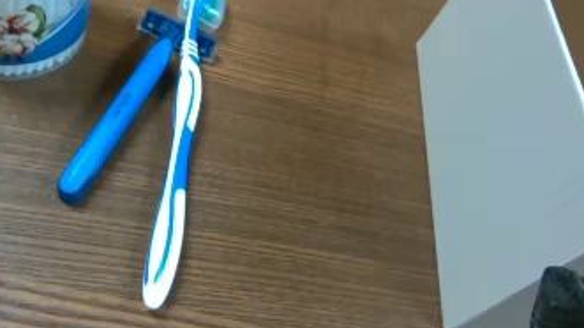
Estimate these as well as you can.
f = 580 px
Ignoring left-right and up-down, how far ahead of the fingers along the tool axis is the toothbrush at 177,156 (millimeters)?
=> 140
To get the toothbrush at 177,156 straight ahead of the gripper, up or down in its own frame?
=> down
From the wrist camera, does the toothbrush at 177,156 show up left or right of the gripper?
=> left
